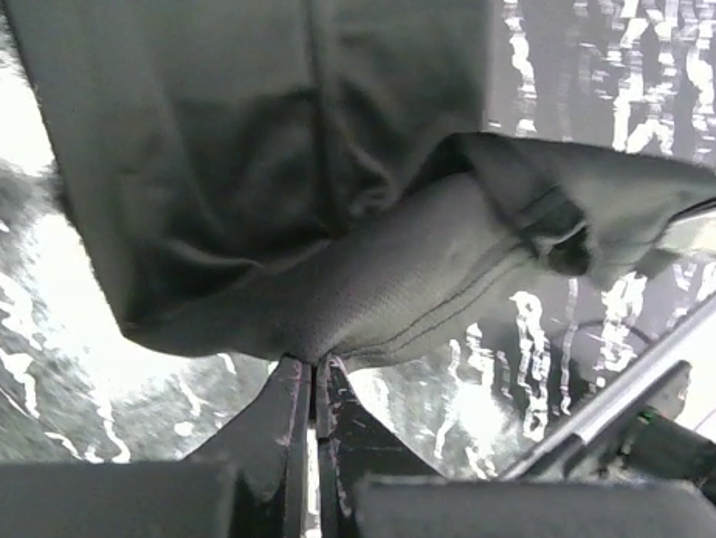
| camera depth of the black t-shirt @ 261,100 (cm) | 25.3 |
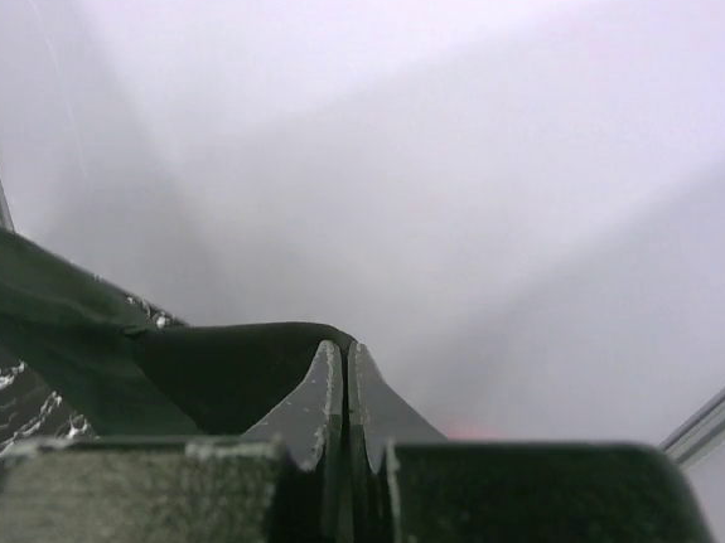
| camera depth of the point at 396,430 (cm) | 8.3 |
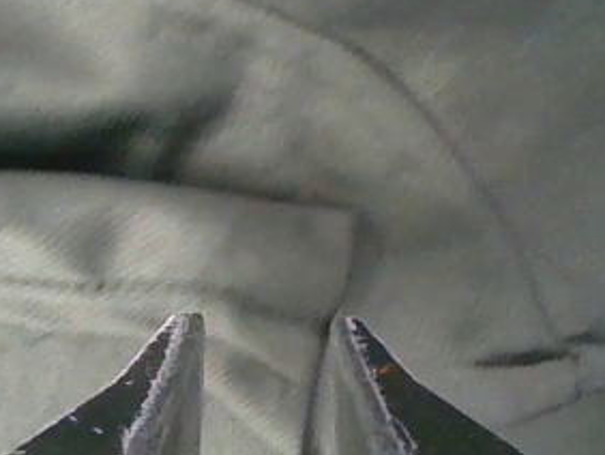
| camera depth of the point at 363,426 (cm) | 9.8 |
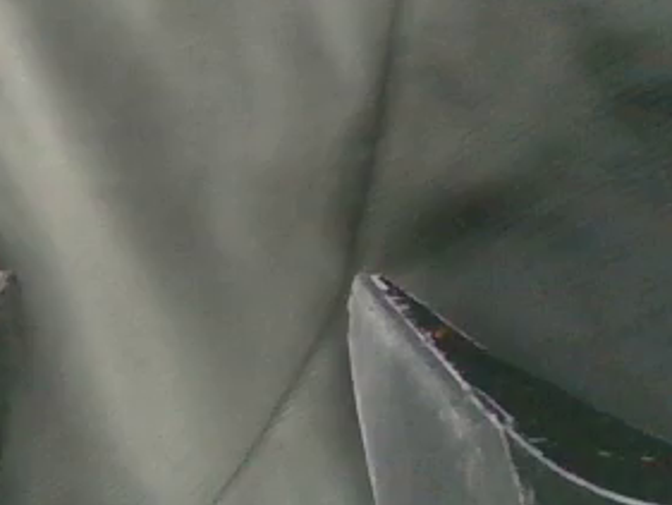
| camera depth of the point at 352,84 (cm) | 17.0 |
